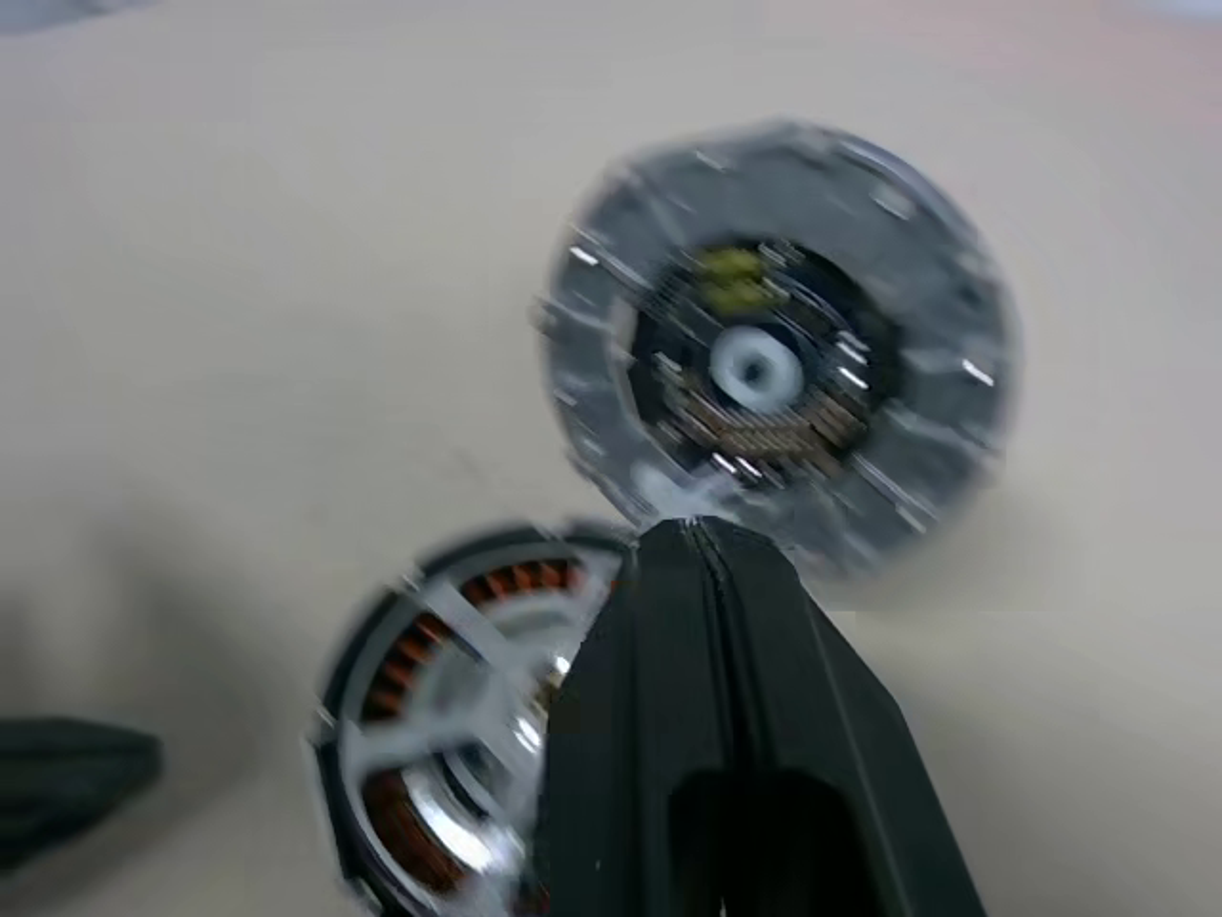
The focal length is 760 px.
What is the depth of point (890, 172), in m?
0.120
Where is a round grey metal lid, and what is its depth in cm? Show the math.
Position in the image: (778, 323)
Opposite edges: (555, 277), (1007, 403)
Size in pixels = sqrt((1007 - 555)**2 + (403 - 277)**2) = 469 px
Real size ~ 8.7 cm
Depth = focal length * real size / size in pixels = 760 * 8.7 / 469 = 14.1 cm
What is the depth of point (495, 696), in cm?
15.3
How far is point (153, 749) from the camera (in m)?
0.155
